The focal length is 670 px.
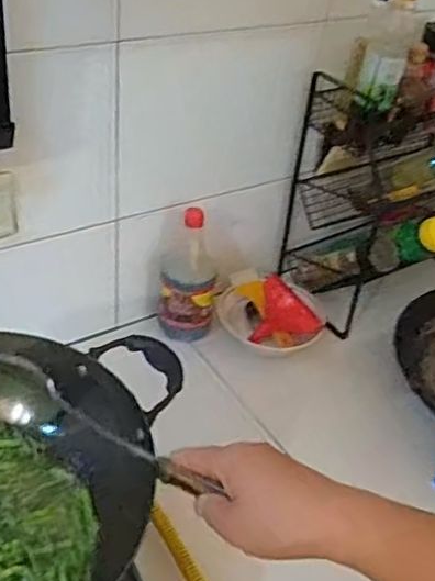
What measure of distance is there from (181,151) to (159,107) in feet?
0.263

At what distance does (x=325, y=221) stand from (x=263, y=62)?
0.890 feet

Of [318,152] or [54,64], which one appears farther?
[318,152]

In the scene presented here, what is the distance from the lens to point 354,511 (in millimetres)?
418

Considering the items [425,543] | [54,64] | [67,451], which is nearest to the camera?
[425,543]

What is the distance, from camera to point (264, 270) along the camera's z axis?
3.907 feet

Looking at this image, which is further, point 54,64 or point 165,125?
point 165,125

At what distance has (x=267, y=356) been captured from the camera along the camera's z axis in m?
1.044

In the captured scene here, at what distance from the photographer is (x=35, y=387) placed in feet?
2.213

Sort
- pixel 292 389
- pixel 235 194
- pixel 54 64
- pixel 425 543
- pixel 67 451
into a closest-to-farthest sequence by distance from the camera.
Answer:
pixel 425 543
pixel 67 451
pixel 54 64
pixel 292 389
pixel 235 194

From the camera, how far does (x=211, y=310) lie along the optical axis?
103.6 centimetres

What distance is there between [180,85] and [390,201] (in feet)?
1.261

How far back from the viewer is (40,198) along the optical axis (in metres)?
0.867

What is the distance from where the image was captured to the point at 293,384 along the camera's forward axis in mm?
1036

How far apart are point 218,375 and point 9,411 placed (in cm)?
39.4

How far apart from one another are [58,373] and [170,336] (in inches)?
15.12

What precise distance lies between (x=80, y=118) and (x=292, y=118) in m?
0.373

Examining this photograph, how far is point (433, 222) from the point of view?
102.5 cm

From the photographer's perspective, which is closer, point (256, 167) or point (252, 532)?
point (252, 532)

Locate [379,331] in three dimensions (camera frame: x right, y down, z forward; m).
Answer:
(0.277, 0.069, 1.143)

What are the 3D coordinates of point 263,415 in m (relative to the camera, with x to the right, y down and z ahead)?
(0.067, 0.182, 0.979)

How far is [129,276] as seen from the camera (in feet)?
3.372

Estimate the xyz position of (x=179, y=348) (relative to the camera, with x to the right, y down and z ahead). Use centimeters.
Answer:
(-5.9, 9.1, 104.9)
